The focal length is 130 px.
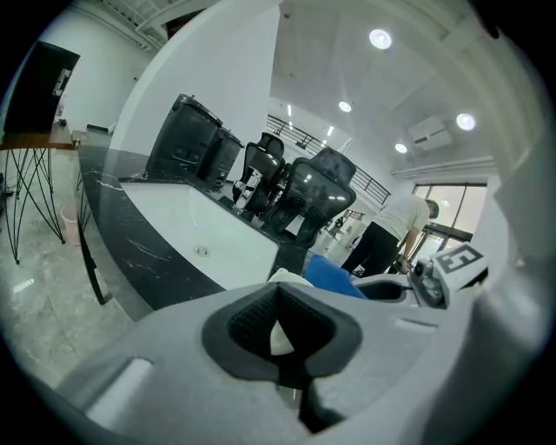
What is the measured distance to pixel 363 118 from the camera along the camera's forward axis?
3.50 meters

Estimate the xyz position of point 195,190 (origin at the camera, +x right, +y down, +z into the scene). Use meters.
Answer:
(-0.333, -0.118, 0.469)

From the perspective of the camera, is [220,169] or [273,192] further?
[220,169]

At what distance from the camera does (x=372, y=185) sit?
15.780 feet

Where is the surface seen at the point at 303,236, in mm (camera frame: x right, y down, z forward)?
(213, 139, 1067)

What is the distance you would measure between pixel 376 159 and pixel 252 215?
6178 millimetres

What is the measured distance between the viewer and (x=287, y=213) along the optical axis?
1.04 meters

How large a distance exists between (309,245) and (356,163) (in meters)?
5.45

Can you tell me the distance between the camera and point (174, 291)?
11.9 cm

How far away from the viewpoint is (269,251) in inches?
14.61

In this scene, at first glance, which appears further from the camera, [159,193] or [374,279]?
[159,193]

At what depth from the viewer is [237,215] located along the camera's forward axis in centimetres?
49.0

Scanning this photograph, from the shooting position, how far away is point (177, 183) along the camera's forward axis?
1.348ft

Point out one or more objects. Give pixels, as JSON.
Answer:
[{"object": "mug", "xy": [276, 338]}]

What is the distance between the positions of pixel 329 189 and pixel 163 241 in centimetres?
90.2

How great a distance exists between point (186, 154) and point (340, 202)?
1.43 metres

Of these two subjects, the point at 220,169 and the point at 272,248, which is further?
the point at 220,169

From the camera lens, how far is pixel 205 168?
160.0cm
